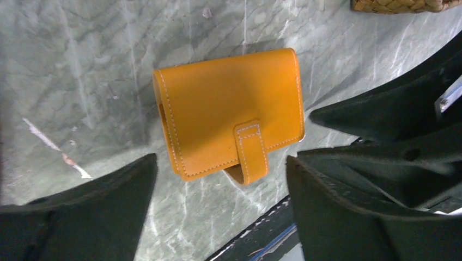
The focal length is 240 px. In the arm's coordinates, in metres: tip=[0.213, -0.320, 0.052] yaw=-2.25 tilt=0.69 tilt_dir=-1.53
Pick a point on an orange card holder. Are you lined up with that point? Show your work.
Orange card holder: pixel (228, 99)
Going straight down, the gripper lands at: (215, 154)
Gap right in the picture ≈ 0.014 m
Gap up in the picture ≈ 0.033 m
Picture right, in the arm's axes = (cos(yaw), sin(yaw)) = (cos(-2.25), sin(-2.25)) = (-0.628, -0.778)
Picture up, in the arm's axes = (-sin(yaw), cos(yaw)) = (0.778, -0.628)
Move = gap right · picture right + gap up · picture up = 0.014 · (-0.628, -0.778) + 0.033 · (0.778, -0.628) = (0.017, -0.032) m
New position = tip + move = (0.213, -0.320) + (0.017, -0.032) = (0.230, -0.352) m
Length of the move = √(0.017² + (-0.032)²) = 0.036 m
Lined up (within 0.02 m)? 0.036 ≥ 0.02, so no
